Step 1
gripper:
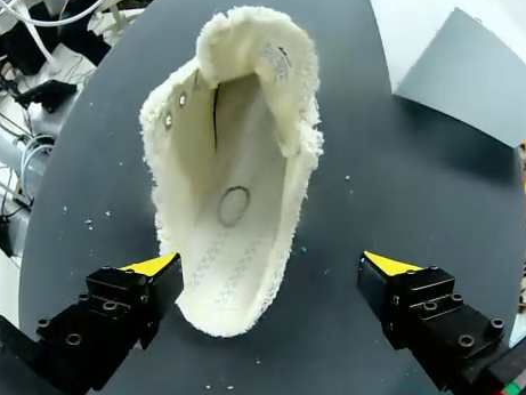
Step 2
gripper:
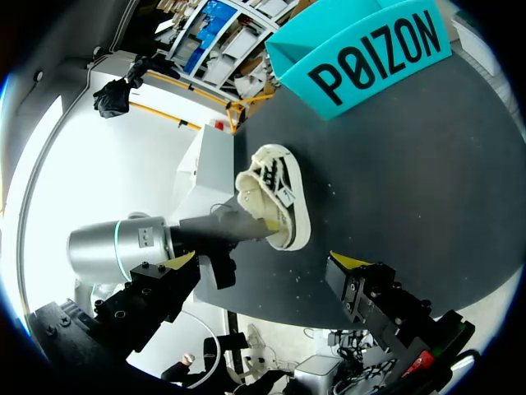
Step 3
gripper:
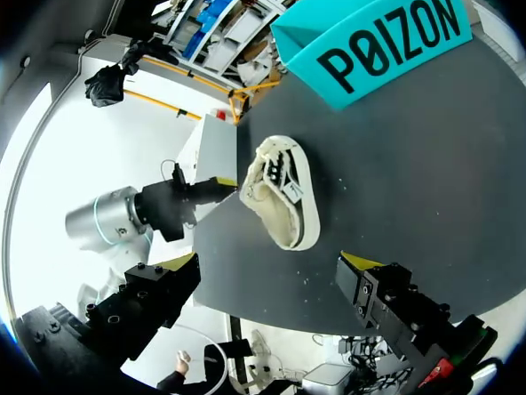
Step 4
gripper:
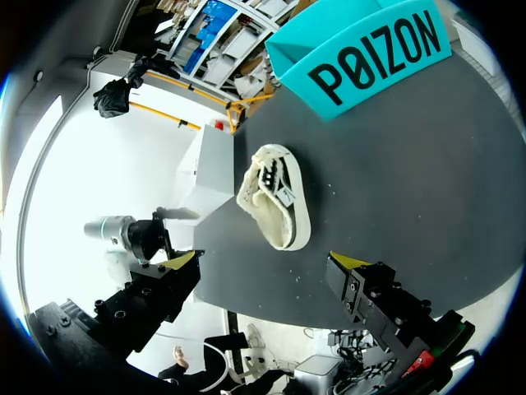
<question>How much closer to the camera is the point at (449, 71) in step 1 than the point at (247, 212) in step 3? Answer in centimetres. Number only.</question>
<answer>33.7</answer>
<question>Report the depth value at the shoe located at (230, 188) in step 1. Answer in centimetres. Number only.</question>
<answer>19.2</answer>
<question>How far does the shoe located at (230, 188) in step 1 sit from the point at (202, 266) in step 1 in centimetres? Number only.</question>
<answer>6.6</answer>
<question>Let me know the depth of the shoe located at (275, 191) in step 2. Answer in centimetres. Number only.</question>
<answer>31.2</answer>
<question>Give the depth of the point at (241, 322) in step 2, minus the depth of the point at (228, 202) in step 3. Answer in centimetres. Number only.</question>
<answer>82.4</answer>
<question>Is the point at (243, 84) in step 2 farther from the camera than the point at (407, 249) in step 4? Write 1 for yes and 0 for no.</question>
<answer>1</answer>
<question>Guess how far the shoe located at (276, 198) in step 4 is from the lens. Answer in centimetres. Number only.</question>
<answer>30.0</answer>
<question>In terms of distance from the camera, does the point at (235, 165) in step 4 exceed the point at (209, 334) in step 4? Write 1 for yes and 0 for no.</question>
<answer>0</answer>
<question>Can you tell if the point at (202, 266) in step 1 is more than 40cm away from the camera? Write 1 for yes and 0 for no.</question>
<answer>0</answer>
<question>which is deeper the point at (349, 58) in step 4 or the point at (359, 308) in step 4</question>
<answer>point at (349, 58) in step 4</answer>
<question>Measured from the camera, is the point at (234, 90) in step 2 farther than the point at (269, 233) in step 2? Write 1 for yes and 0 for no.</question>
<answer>1</answer>
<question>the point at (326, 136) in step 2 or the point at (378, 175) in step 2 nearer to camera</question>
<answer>point at (378, 175) in step 2</answer>
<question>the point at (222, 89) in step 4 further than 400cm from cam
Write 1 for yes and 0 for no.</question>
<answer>0</answer>
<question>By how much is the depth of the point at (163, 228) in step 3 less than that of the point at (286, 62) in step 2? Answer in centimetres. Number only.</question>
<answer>8.9</answer>
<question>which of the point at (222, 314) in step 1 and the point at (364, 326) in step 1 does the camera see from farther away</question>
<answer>point at (364, 326) in step 1</answer>
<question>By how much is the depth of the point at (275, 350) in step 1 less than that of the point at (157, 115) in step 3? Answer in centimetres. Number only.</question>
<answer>156.8</answer>
